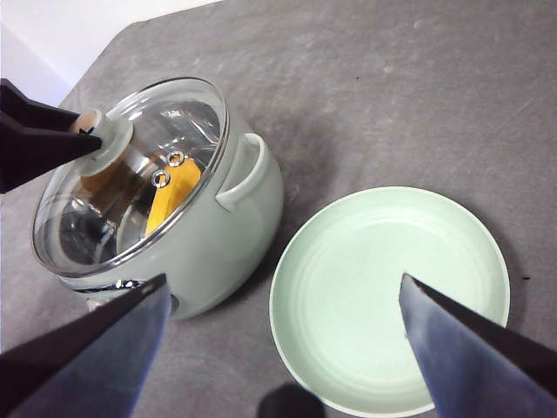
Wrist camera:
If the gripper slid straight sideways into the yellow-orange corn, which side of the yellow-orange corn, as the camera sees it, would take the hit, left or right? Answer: right
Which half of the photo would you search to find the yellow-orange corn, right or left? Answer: left
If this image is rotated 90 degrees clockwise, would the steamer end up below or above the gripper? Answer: above
